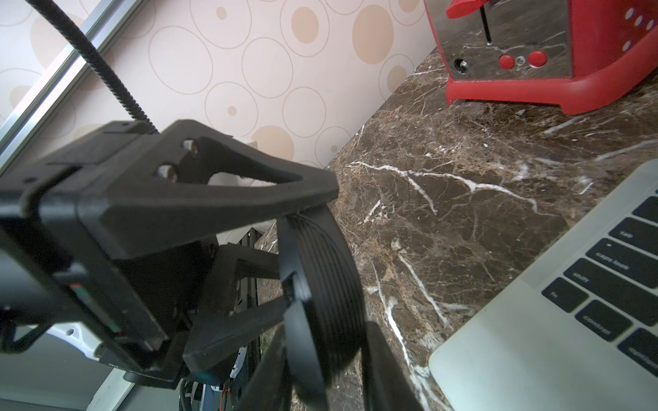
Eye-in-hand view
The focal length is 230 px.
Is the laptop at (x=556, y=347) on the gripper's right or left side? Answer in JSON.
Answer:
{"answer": "right"}
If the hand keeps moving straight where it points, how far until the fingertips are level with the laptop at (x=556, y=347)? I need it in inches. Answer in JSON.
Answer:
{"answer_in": 1.1}
